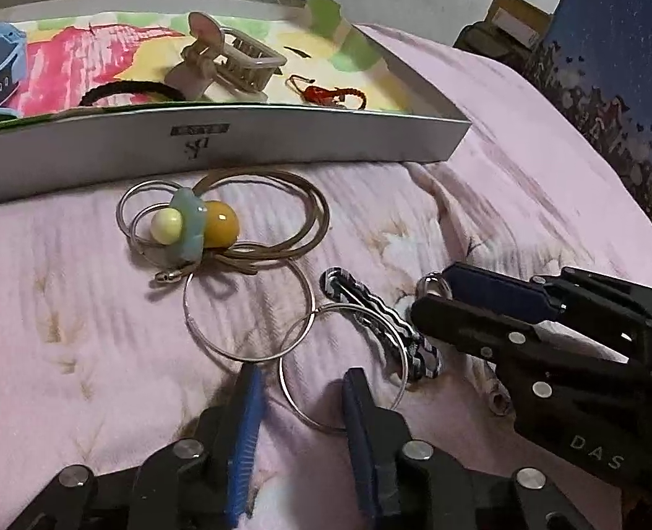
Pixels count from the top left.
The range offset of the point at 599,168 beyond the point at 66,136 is 360 mm.
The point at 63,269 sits 94 mm from the camera.
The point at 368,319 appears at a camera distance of 132 mm.
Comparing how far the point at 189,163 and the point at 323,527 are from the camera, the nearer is the point at 323,527.
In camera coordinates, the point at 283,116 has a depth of 149 mm.
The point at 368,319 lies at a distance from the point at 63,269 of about 102 mm.
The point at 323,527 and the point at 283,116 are 147 mm apart.
